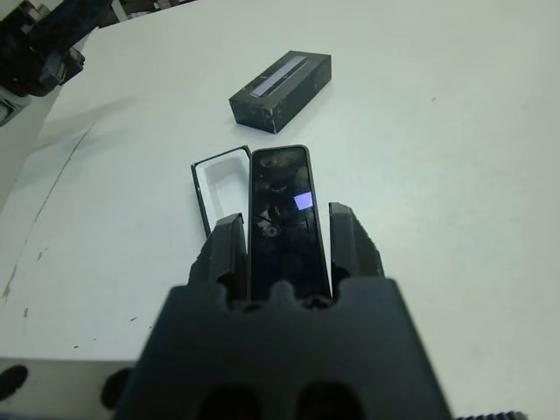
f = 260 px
Q: Tell me the distance from the viewpoint to the tray at pixel (219, 178). (Unit: mm)
A: 205
Q: I need to know which is nearer the camera, the spot at pixel (137, 253) or the spot at pixel (514, 96).
A: spot at pixel (137, 253)
Q: How far is the spot at pixel (350, 109) from me, looking through this camera (mm)?
A: 263
Q: The spot at pixel (367, 118) vs the spot at pixel (149, 113): is the first one farther from the camera? Write 1 for yes and 0 for no.
A: 0
Q: Work out how far the spot at pixel (548, 69) is from the camera's viewpoint. (Unit: mm)
A: 264
Q: how far away is the tray at pixel (219, 178) from the spot at pixel (149, 113)
(Unit: mm)
A: 182
Q: Distance of the spot at pixel (367, 118) relative to the spot at pixel (137, 253) (mm)?
A: 231
